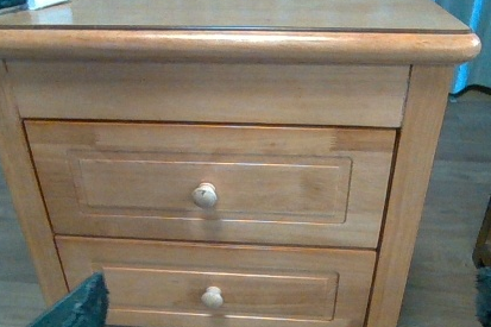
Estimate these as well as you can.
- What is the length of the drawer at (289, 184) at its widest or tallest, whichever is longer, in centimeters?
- 36.7 cm.
